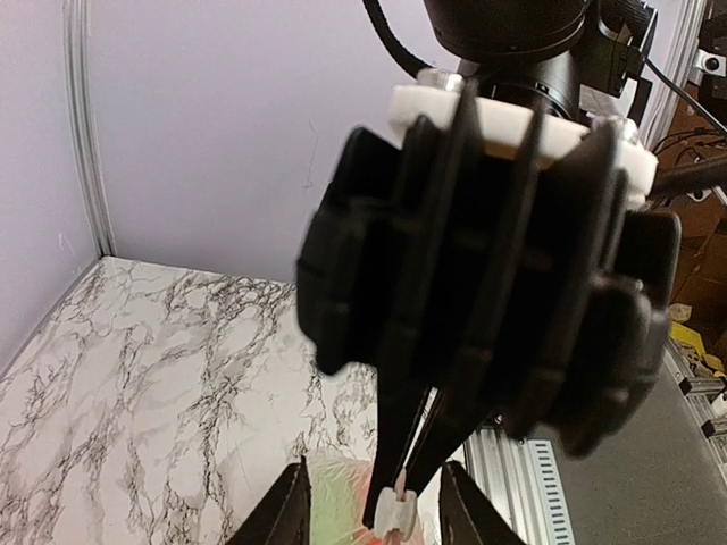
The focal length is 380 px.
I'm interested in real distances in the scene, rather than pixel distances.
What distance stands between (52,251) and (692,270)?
2.998 m

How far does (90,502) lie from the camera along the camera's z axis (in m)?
0.312

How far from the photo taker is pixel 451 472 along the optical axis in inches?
3.29

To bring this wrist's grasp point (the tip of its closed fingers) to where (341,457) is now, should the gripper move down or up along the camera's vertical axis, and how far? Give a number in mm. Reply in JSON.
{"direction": "down", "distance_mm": 163}

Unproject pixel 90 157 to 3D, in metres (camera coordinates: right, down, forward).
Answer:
(-0.536, -0.235, 0.574)

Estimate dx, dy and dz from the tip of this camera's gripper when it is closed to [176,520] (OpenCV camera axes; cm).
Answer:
(-21.5, 21.2, 23.6)

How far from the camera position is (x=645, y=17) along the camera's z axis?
11.8cm

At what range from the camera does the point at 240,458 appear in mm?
411

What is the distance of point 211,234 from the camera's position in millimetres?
687

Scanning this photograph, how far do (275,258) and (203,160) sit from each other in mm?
227

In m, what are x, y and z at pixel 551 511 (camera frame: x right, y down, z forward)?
(0.231, 0.296, 0.392)

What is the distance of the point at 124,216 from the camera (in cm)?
66.3

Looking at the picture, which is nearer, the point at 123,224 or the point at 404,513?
the point at 404,513

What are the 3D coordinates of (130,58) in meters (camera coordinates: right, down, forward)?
(-0.408, -0.376, 0.488)

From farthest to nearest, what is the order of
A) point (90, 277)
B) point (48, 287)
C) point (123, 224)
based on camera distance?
point (123, 224), point (90, 277), point (48, 287)

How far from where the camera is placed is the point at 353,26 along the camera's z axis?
1.572 feet

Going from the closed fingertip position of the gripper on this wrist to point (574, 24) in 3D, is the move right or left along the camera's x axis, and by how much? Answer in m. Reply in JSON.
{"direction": "right", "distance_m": 0.065}

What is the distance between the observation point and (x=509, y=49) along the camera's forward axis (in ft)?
0.330

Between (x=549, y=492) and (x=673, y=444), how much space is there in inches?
11.55

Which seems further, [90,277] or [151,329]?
[90,277]

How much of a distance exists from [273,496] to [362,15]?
58.7cm

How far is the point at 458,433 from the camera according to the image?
0.099 m

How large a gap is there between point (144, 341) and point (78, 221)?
0.316m

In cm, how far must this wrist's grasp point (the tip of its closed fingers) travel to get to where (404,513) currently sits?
2.3

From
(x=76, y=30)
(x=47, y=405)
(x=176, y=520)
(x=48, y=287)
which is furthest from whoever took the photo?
(x=48, y=287)

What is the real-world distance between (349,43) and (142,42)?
35.0 cm

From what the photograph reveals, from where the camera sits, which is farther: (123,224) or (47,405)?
(123,224)
